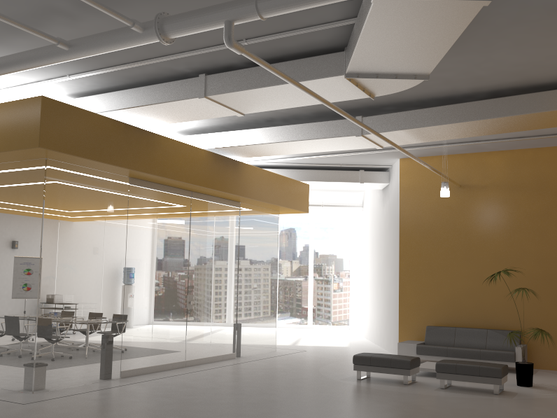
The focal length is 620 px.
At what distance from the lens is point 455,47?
7621mm

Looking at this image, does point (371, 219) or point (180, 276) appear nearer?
point (180, 276)

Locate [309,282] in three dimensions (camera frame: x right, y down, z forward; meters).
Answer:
(1.10, 2.61, 21.96)

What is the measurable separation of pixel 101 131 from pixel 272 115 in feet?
10.2

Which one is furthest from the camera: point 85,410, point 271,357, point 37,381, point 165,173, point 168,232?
point 271,357

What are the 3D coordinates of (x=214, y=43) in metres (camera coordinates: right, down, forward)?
(-0.79, -2.02, 7.66)

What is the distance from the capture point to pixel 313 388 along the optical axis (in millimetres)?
9484

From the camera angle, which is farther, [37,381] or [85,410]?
[37,381]

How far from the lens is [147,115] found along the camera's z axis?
31.2ft

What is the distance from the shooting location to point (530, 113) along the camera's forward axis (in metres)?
8.90

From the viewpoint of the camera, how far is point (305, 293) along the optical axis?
2196 centimetres

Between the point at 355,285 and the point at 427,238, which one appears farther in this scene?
the point at 355,285

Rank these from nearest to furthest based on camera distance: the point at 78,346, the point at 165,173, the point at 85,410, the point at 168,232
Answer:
the point at 85,410
the point at 78,346
the point at 165,173
the point at 168,232

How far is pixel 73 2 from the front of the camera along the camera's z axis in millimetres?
6585

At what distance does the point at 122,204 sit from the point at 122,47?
4.16 meters

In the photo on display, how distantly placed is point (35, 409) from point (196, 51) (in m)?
4.83

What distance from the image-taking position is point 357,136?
10142 mm

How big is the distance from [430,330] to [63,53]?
952 cm

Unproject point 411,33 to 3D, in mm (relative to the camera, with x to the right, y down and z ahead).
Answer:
(1325, -1745, 6240)

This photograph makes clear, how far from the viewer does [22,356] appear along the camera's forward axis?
857cm

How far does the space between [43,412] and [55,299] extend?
1.97 metres

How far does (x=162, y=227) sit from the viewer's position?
11.0 metres

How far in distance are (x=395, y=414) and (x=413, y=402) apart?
36.5 inches
